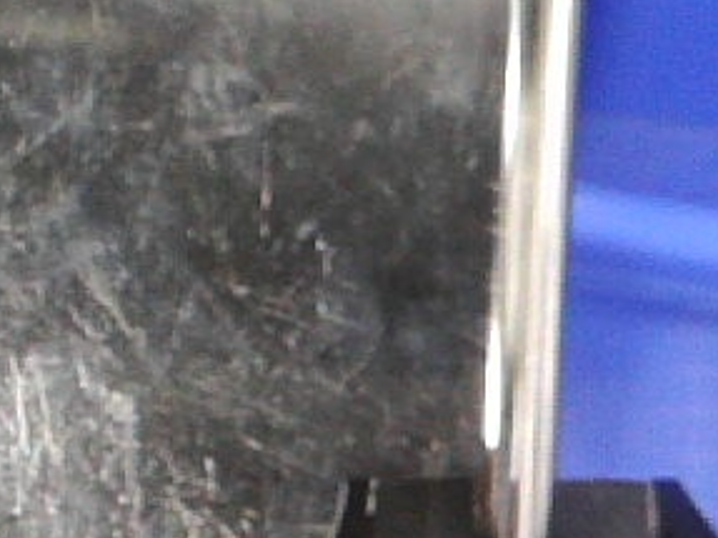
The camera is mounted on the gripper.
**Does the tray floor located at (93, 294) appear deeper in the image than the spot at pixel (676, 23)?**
no

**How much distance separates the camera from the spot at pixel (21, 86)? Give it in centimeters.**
17.9 centimeters

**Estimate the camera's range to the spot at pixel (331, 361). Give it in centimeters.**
15.7 centimeters

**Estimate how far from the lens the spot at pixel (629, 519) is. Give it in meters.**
0.107 meters

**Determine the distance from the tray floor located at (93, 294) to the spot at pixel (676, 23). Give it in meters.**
0.486 meters

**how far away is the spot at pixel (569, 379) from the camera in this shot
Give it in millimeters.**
320 millimeters

